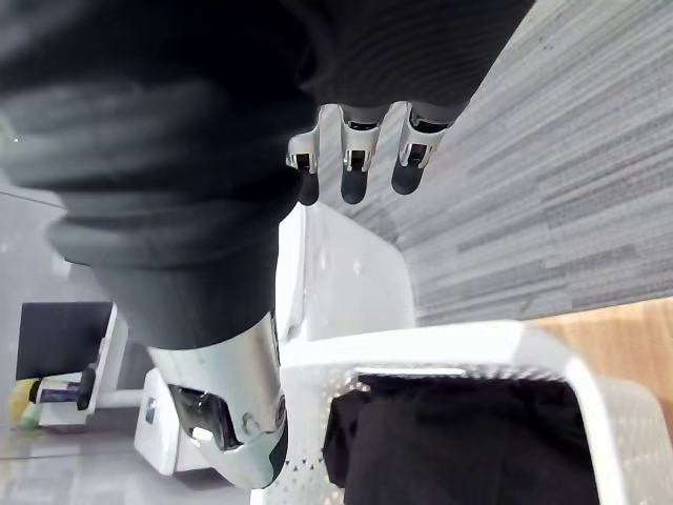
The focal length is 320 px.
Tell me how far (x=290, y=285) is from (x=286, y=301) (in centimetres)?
3.2

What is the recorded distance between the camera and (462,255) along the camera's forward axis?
0.75m

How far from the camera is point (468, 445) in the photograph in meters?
0.21

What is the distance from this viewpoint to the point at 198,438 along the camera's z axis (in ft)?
0.24

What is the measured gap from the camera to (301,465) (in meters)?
0.33

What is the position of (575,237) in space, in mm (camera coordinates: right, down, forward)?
(440, -48, 563)

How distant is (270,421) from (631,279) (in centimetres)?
63.7

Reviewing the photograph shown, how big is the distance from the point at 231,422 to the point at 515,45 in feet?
3.17

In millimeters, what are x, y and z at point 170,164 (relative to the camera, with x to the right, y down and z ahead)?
(-24, -15, 48)

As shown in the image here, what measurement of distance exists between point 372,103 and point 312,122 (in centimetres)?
2.1

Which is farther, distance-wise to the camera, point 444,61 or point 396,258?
point 396,258

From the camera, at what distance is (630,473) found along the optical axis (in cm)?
10.6

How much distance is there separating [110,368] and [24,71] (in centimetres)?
116.6

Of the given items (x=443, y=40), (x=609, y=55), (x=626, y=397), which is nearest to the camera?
(x=443, y=40)

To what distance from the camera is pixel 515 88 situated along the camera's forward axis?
0.71 m

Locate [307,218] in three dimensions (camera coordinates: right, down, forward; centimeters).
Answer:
(-4.7, -10.2, 69.7)

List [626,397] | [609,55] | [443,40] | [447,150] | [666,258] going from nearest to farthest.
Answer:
[443,40] < [626,397] < [666,258] < [609,55] < [447,150]

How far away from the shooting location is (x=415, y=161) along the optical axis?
5.80 inches

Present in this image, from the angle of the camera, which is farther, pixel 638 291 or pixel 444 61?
pixel 638 291

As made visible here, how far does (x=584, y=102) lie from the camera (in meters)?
0.59

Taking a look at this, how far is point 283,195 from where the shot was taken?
0.202 feet

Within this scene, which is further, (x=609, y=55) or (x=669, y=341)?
(x=609, y=55)
